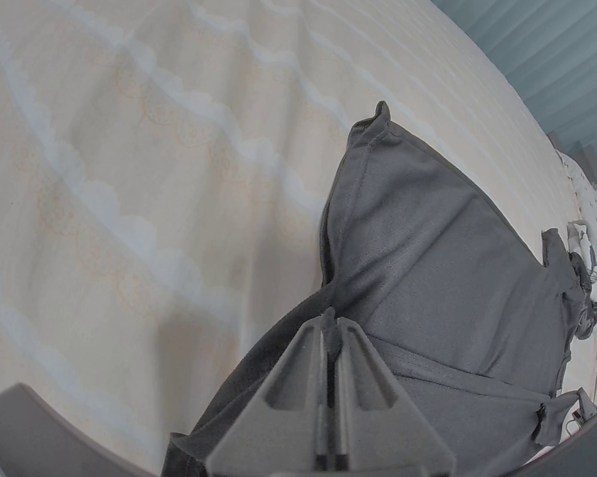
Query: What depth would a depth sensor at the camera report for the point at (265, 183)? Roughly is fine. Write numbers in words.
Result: Twelve centimetres
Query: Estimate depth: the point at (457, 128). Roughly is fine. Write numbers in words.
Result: Twenty-two centimetres
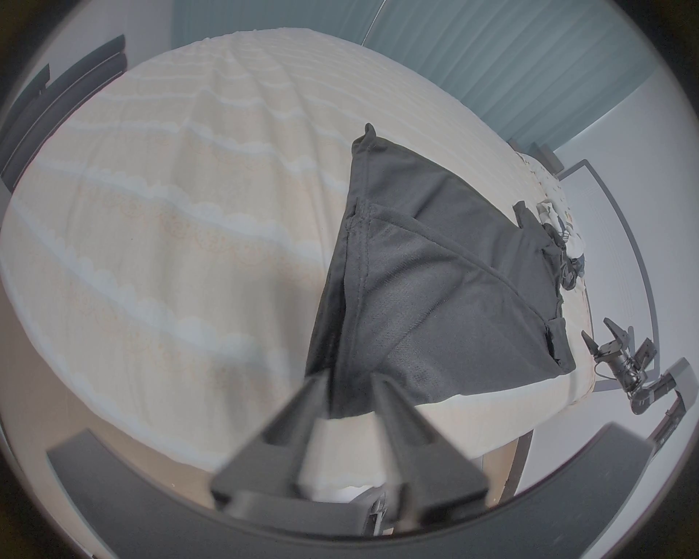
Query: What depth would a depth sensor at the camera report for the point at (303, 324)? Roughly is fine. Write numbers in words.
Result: Eleven centimetres
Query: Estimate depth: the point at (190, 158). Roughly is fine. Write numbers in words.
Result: Eleven centimetres
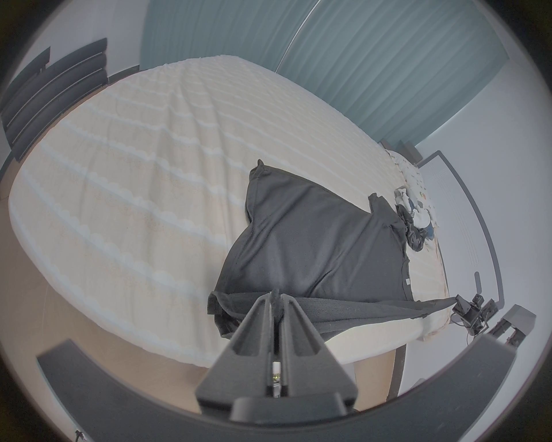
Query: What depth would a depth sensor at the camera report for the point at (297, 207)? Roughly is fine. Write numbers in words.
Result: Twenty-nine centimetres
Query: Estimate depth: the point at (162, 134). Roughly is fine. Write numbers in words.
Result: Twenty-two centimetres
